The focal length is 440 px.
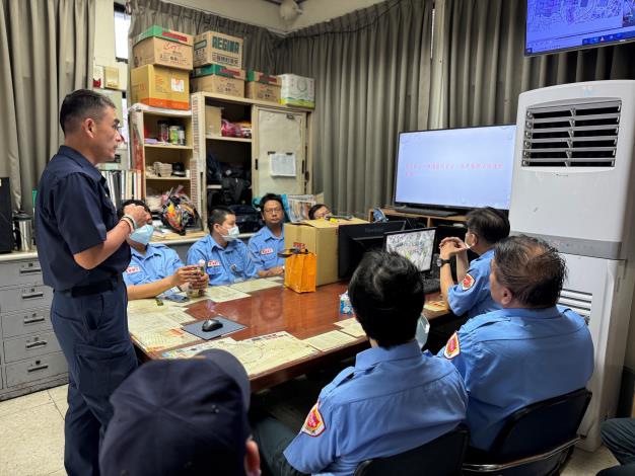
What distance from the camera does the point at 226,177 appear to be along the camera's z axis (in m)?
4.11

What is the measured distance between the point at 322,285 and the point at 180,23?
2990 millimetres

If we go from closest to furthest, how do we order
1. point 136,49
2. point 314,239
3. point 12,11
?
point 314,239 → point 12,11 → point 136,49

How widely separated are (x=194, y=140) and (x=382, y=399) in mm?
3356

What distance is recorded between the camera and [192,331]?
168 cm

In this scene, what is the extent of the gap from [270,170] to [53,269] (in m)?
2.89

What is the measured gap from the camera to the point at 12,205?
3.04 m

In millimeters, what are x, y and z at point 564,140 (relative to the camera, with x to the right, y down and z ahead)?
(1199, -475, 2115)

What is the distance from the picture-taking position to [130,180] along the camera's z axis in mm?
3484

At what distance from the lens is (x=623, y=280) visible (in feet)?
6.80

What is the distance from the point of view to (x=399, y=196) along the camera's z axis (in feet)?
11.9

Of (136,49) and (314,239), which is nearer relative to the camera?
(314,239)

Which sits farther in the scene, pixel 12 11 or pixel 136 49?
pixel 136 49

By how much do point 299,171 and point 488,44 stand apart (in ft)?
6.83

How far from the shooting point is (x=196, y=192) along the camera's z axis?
3867mm

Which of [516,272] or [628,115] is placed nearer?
[516,272]

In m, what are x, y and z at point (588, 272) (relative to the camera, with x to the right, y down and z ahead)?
(1.29, 0.17, 2.08)

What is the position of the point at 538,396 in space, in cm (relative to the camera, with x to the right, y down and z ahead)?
(60, 43, 119)

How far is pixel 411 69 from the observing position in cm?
367

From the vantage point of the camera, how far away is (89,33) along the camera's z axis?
3.32 m

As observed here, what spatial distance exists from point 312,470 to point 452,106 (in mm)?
2997

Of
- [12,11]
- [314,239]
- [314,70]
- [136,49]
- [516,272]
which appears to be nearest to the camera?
[516,272]

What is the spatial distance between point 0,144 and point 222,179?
1679mm
